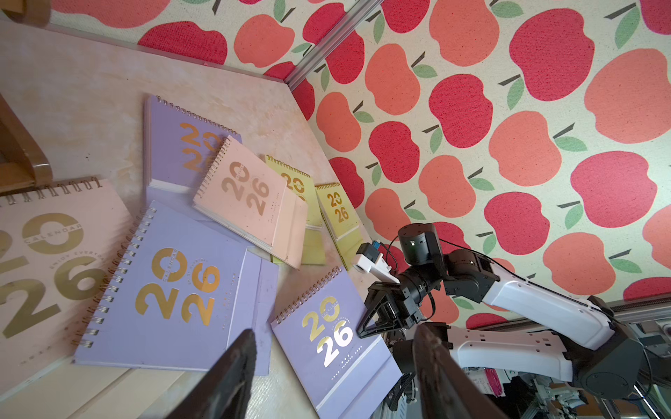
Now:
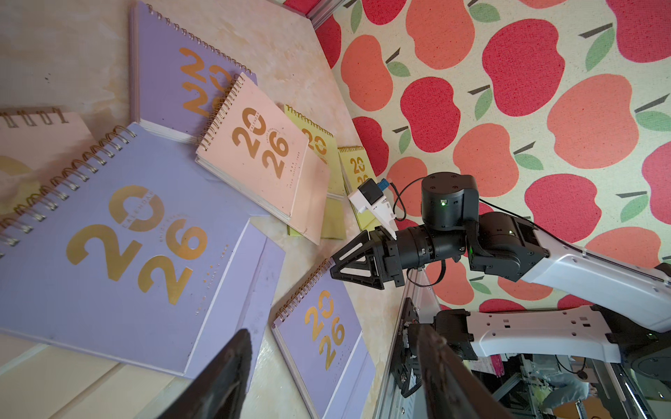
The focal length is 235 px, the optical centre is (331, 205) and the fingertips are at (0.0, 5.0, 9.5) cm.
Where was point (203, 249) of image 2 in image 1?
[218, 281]
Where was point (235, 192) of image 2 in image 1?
[225, 229]
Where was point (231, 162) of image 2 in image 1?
[221, 205]
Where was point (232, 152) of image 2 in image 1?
[222, 197]
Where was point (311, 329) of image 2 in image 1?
[309, 330]
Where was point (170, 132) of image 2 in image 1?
[173, 186]
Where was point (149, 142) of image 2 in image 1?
[159, 196]
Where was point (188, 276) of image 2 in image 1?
[212, 304]
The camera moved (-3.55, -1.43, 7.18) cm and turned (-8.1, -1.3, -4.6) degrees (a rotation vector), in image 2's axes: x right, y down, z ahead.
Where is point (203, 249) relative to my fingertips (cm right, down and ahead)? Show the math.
Match in image 1: (218, 281)
Lens distortion: small, but non-square pixels can throw off triangulation
Depth ≈ 22.9 cm
Right of the camera ≈ -12.4 cm
Down from the camera ≈ 4.1 cm
From the fingertips = (right, down, depth) − fingertips = (-12.4, 4.1, 22.9) − (0.0, 5.0, 9.5) = (-12.4, -0.9, 13.4) cm
Between the fingers? no
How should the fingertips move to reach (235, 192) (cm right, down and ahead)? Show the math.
Match in image 1: (225, 229)
Lens distortion: small
With the camera's turn undone = (225, 229) rotated by (8.1, 1.3, 4.6) degrees = (231, 187)
Disparity in y = 187 − 192 = -5 px, too small to triangulate
Depth ≈ 29.0 cm
Right of the camera ≈ -11.8 cm
Down from the camera ≈ -1.4 cm
From the fingertips = (right, down, depth) − fingertips = (-11.8, -1.4, 29.0) − (0.0, 5.0, 9.5) = (-11.8, -6.4, 19.5) cm
Between the fingers? no
